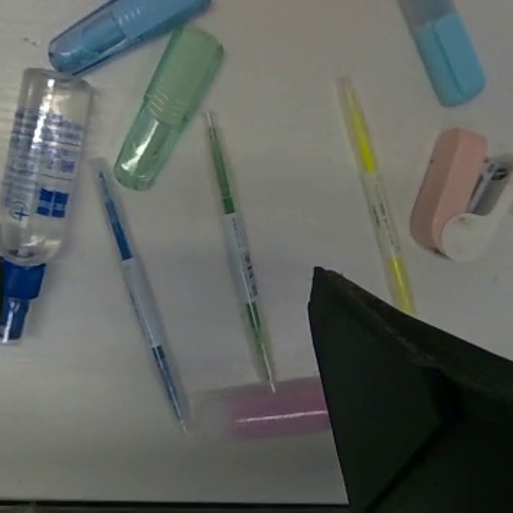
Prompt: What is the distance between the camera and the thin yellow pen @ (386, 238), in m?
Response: 0.305

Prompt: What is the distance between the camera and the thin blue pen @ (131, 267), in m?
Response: 0.291

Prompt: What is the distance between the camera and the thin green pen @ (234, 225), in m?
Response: 0.297

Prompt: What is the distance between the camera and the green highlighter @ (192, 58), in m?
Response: 0.275

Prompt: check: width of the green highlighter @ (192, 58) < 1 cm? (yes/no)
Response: No.

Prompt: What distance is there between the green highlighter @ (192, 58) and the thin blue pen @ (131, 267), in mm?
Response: 109

